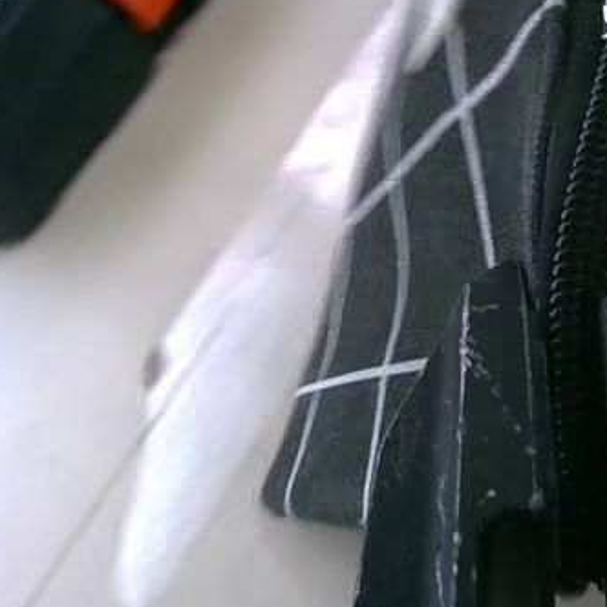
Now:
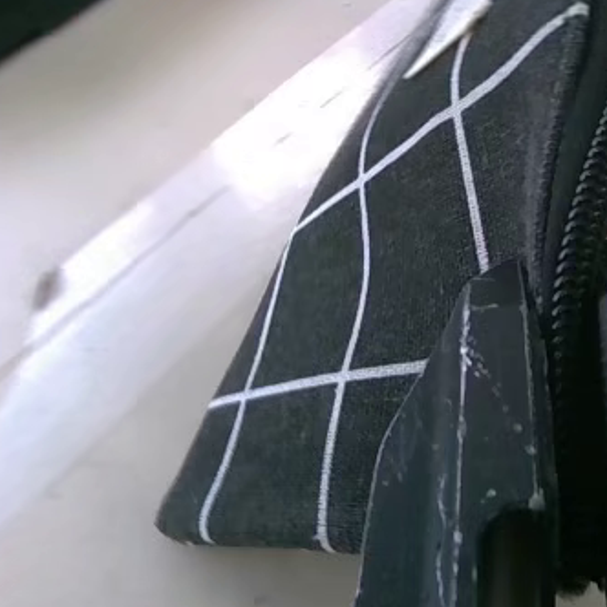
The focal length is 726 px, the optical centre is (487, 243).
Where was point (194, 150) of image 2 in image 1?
[251, 202]
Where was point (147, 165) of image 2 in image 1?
[213, 228]
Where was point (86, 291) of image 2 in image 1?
[187, 358]
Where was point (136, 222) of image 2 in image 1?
[215, 283]
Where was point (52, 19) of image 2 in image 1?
[107, 120]
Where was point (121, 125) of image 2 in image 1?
[185, 198]
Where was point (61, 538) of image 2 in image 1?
[212, 589]
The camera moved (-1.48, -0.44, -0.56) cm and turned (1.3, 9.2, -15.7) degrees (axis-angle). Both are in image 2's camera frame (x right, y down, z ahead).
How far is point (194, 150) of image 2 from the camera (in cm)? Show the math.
Same point in image 1: (251, 202)
Lens distortion: small
Without the rotation = (251, 202) rotated by (-1.3, -9.2, 15.7) degrees = (136, 133)
Shift in x = 136 - 194 = -58 px
Pixels from centre = 136 - 487 = -351 px
Depth = (focal length · move right - pixels from centre · move ahead) / shift = (726 · (-1.48) - (-351) · (-0.56)) / (-58) = (-1074.48 - 196.56) / (-58) = -1271.04 / (-58) = 21.9 cm
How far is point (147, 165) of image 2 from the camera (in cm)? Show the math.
Same point in image 1: (213, 228)
Lens distortion: small
Without the rotation = (213, 228) rotated by (-1.3, -9.2, 15.7) degrees = (86, 148)
Shift in x = 86 - 147 = -61 px
Pixels from centre = 86 - 487 = -401 px
Depth = (focal length · move right - pixels from centre · move ahead) / shift = (726 · (-1.48) - (-401) · (-0.56)) / (-61) = (-1074.48 - 224.56) / (-61) = -1299.04 / (-61) = 21.3 cm
